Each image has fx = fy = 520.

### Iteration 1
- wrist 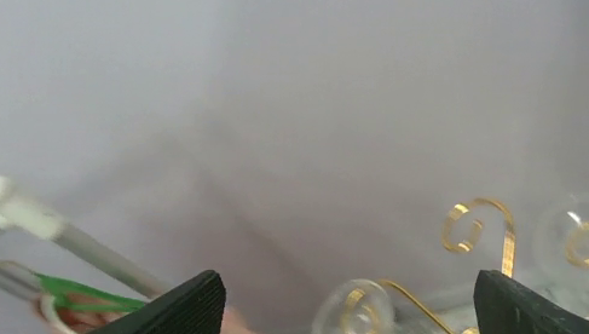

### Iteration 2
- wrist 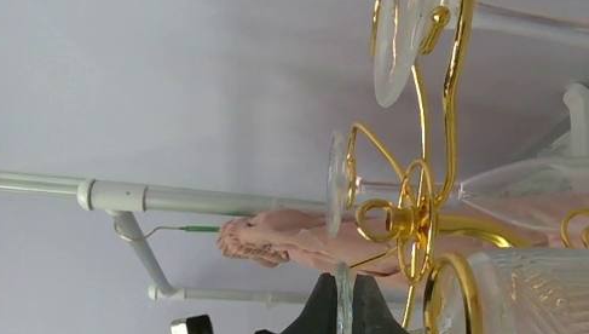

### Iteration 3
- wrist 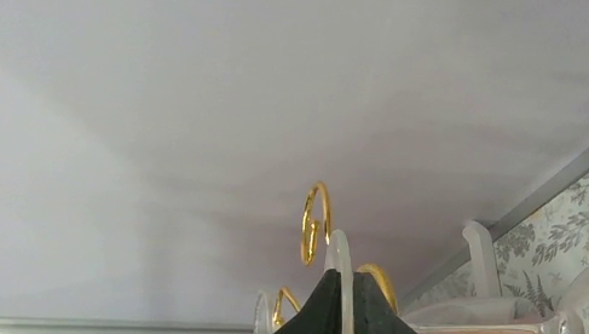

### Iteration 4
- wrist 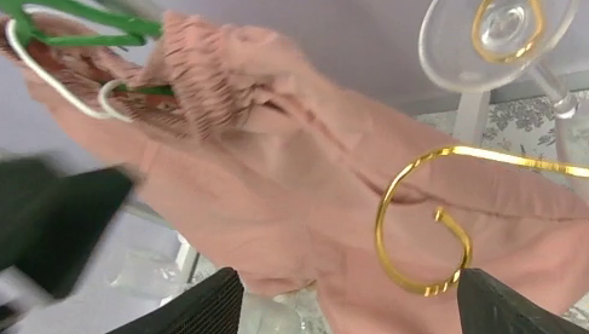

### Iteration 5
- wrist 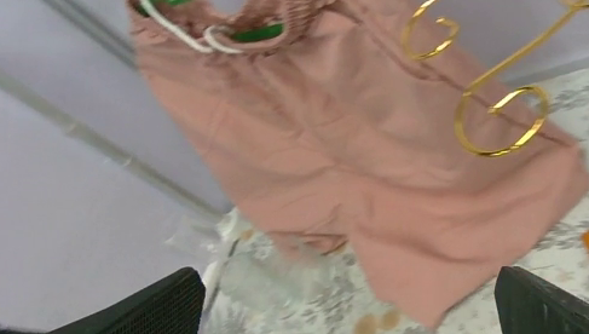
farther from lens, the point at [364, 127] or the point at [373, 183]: point at [373, 183]
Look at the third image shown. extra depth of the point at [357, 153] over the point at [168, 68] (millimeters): 101
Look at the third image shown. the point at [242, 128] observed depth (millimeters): 518
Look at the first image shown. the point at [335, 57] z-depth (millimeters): 516
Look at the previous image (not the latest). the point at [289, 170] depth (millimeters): 351
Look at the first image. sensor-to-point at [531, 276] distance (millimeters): 687
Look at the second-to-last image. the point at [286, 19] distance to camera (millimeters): 628
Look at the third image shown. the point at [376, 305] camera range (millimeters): 107
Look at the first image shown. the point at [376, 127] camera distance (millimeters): 566
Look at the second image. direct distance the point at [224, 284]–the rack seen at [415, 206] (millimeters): 817
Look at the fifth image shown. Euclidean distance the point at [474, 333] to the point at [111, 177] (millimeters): 654
